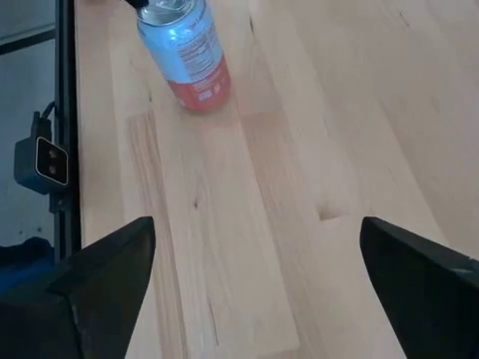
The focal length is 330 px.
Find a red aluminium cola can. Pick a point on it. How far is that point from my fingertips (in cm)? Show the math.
Where the fingertips would meet: pixel (263, 235), depth ≈ 10.9 cm
Red aluminium cola can: pixel (176, 24), depth ≈ 25.5 cm
Forward = object depth − fingertip depth = 25.5 − 10.9 = 14.6 cm
Right of the fingertips ≈ -5.4 cm
Down from the fingertips ≈ -14.1 cm
Total distance = √(forward² + right² + down²) = √(14.6² + (-5.4)² + (-14.1)²) = 21.0 cm
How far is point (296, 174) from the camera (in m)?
0.32
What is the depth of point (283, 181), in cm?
31.8
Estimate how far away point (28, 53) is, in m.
1.62
